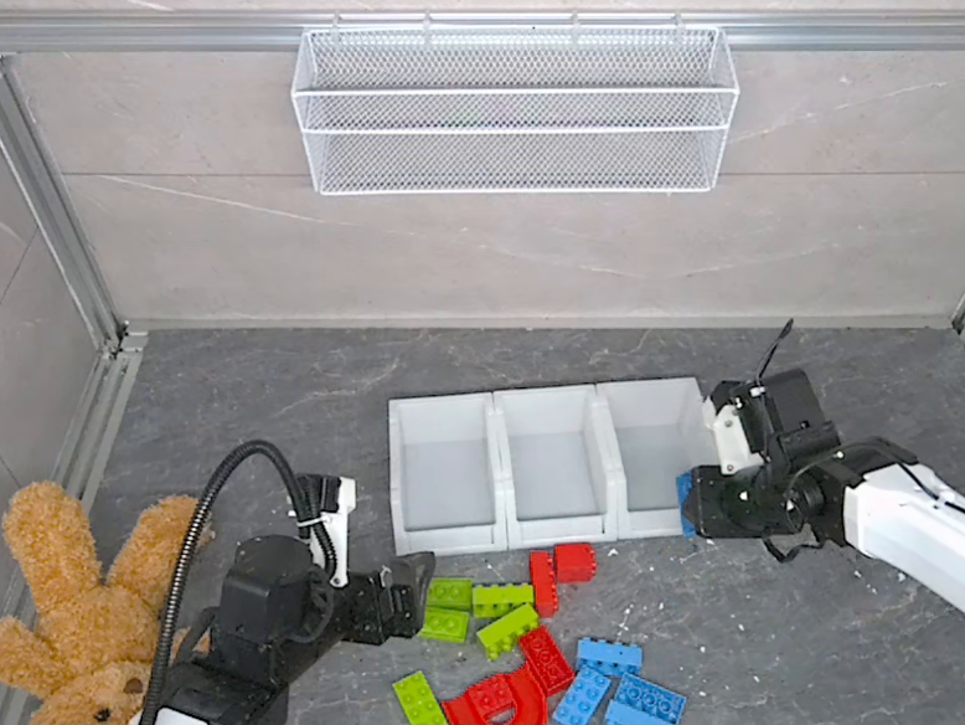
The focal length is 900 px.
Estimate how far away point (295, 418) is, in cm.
113.6
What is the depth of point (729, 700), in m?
0.90
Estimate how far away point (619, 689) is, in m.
0.89
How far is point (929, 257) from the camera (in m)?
1.20
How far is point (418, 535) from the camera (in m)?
0.98
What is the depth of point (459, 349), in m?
1.21
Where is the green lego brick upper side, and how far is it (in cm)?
(484, 601), 94.4 cm
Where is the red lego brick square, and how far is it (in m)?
(572, 561), 0.968 m
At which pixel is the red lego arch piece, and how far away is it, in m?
(500, 720), 0.887 m
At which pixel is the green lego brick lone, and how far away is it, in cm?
(421, 709), 87.6 cm
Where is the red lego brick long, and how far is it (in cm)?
(543, 577), 96.5 cm
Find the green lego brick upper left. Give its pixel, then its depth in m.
(458, 592), 0.975 m
